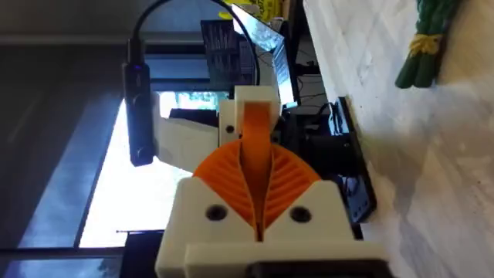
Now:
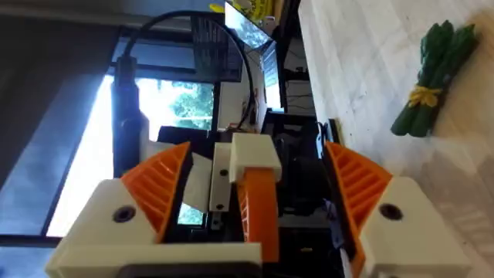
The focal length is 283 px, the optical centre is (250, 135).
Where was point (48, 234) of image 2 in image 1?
[80, 245]
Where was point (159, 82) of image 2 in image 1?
[176, 95]
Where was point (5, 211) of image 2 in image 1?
[40, 226]
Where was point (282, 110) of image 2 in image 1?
[295, 104]
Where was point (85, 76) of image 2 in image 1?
[105, 95]
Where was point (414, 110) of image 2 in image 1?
[415, 60]
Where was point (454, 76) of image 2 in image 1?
[453, 20]
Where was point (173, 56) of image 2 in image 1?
[187, 68]
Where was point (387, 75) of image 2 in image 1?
[390, 38]
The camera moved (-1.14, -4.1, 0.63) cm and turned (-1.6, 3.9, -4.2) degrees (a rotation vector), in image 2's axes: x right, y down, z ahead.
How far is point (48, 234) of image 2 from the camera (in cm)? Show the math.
In image 1: (80, 245)
Lens distortion: small
Corrected for the turn = (80, 245) rotated by (1.6, -3.9, 4.2) degrees = (47, 227)
Parallax in y = 227 - 234 = -7 px, too small to triangulate
Estimated depth ≈ 225.6 cm
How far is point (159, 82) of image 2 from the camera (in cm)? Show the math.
In image 1: (176, 95)
Lens distortion: small
Corrected for the turn = (176, 95) rotated by (1.6, -3.9, 4.2) degrees = (158, 80)
Parallax in y = 80 - 82 = -2 px, too small to triangulate
Estimated depth ≈ 341.4 cm
